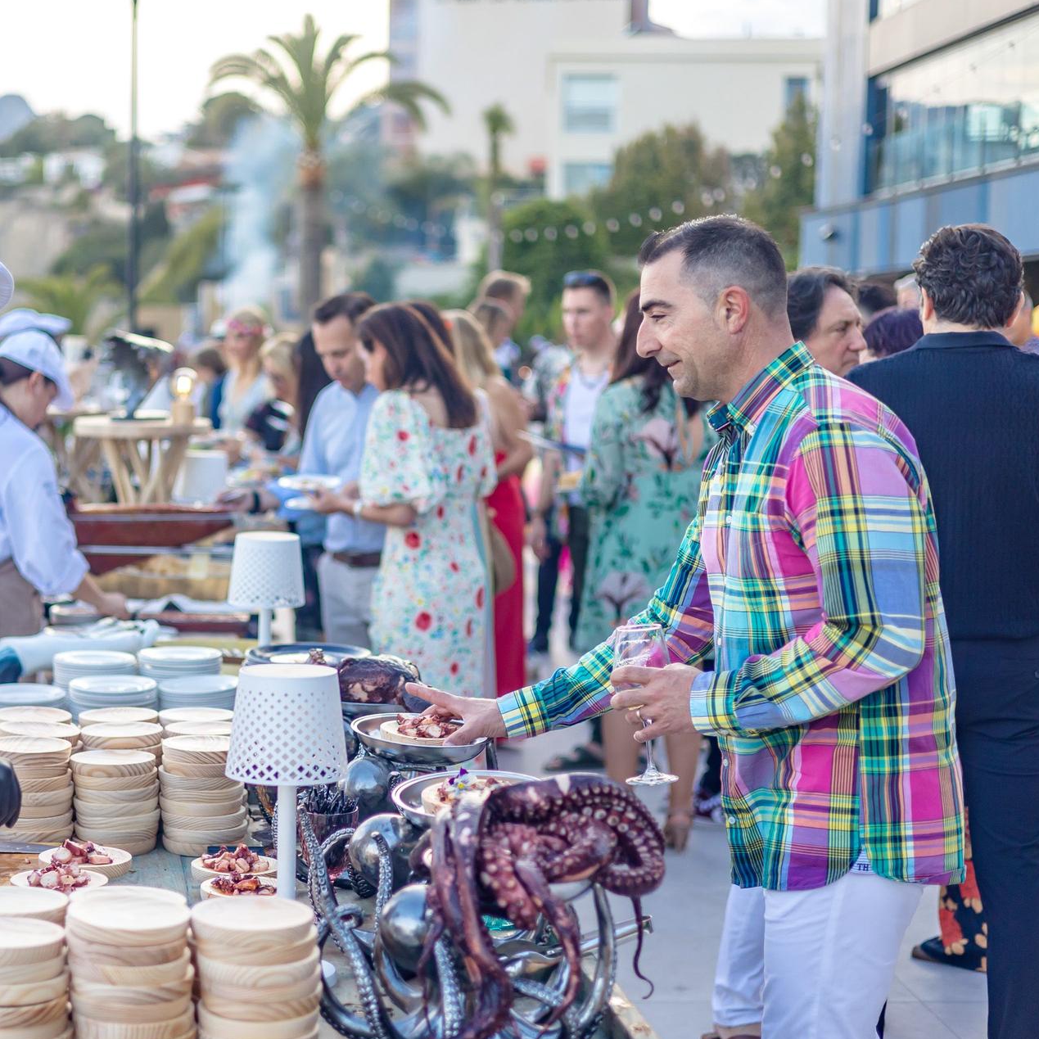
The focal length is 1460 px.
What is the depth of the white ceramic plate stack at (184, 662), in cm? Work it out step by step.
Opposite edges: (137, 663), (222, 660)
Physical size ≈ 21.6 cm
Apparent size = √((222 - 137)² + (663 - 660)²) = 85 px
Depth = focal length × physical size / apparent size = 1460 × 21.6 / 85 = 371.0 cm
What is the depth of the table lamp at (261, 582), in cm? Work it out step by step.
Opposite edges: (266, 531), (266, 645)
Physical size ≈ 29.6 cm
Apparent size = 645 - 531 = 114 px
Depth = focal length × physical size / apparent size = 1460 × 29.6 / 114 = 379.1 cm
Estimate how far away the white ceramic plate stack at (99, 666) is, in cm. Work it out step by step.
Opposite edges: (53, 672), (135, 656)
Physical size ≈ 20.9 cm
Apparent size = √((135 - 53)² + (672 - 656)²) = 84 px
Depth = focal length × physical size / apparent size = 1460 × 20.9 / 84 = 363.3 cm
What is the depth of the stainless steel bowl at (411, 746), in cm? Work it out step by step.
Opposite edges: (351, 732), (487, 747)
Physical size ≈ 23.2 cm
Apparent size = √((487 - 351)² + (747 - 732)²) = 137 px
Depth = focal length × physical size / apparent size = 1460 × 23.2 / 137 = 247.2 cm
